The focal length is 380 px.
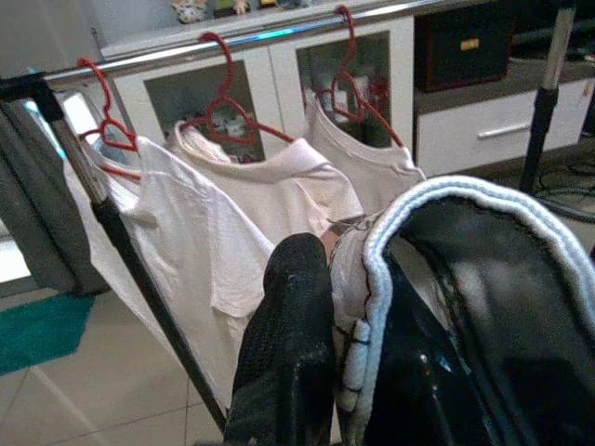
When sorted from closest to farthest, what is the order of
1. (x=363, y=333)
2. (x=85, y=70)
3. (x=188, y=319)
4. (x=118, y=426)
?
(x=363, y=333) → (x=85, y=70) → (x=188, y=319) → (x=118, y=426)

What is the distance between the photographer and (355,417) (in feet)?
0.20

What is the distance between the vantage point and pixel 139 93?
0.83 metres

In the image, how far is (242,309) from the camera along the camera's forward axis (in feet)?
1.56

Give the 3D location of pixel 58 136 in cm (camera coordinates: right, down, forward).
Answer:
(-27.7, -10.4, 42.9)

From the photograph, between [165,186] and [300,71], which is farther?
[300,71]

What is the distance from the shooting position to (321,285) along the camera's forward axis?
2.72 inches

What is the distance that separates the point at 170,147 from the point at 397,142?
0.33 meters

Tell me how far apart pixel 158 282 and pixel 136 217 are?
0.12 meters

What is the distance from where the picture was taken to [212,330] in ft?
1.89

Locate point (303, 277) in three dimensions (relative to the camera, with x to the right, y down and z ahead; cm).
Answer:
(0.1, 0.9, 6.9)

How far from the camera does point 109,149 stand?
0.48 metres

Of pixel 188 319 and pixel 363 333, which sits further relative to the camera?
pixel 188 319

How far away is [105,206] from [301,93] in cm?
57.9

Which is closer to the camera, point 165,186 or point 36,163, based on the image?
point 165,186

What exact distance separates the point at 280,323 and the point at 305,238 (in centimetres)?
3.0

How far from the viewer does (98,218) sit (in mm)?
505

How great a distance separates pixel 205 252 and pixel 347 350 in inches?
17.10

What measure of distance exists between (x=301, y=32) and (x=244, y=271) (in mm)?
295

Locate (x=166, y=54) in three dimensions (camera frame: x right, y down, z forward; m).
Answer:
(-0.150, -0.194, 0.422)

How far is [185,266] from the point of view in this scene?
52.3 centimetres

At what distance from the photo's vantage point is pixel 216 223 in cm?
42.7

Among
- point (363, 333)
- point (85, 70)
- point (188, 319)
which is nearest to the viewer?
point (363, 333)
